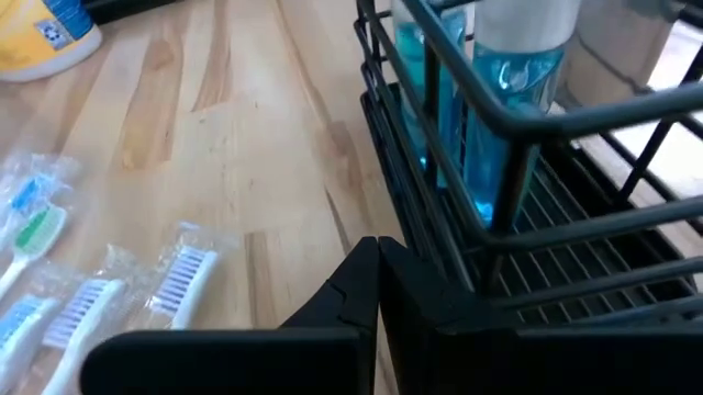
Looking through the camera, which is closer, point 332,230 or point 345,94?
point 332,230

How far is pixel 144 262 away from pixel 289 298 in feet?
0.262

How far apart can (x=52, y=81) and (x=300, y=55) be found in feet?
0.846

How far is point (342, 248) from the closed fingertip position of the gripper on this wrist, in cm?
5.4

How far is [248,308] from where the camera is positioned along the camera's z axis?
150 millimetres

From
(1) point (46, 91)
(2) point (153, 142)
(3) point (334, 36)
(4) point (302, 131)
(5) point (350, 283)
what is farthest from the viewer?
(1) point (46, 91)

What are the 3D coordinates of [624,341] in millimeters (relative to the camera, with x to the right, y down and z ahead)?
(27, 14, 35)

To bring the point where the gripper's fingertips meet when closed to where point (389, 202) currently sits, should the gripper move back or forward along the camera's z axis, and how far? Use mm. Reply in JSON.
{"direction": "forward", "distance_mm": 64}

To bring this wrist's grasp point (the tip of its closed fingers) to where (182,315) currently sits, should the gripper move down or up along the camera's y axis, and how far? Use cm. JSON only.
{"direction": "down", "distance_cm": 3.1}

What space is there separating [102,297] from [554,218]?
197mm

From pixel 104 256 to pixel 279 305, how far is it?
0.335 ft

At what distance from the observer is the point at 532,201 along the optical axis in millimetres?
155

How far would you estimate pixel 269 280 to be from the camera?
157 mm

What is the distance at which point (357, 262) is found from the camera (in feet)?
0.282

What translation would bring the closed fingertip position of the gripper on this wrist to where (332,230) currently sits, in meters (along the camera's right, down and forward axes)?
(-0.019, -0.001, 0.059)

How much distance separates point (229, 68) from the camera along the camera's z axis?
295 mm

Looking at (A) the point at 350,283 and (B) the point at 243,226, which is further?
(B) the point at 243,226

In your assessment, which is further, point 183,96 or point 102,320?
point 183,96

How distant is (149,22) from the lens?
40.7 centimetres

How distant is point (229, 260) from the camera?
0.167m

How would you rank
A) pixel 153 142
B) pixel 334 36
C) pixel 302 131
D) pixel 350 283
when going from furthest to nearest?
pixel 334 36 > pixel 153 142 > pixel 302 131 > pixel 350 283

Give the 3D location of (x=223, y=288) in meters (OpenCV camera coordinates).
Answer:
(-0.056, 0.041, 0.158)

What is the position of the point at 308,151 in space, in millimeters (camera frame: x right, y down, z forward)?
(-24, -24, 208)

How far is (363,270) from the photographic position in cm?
8.2

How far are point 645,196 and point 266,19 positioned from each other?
33.5 centimetres

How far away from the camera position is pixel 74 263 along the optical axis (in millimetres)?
182

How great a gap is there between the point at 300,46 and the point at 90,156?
0.176 meters
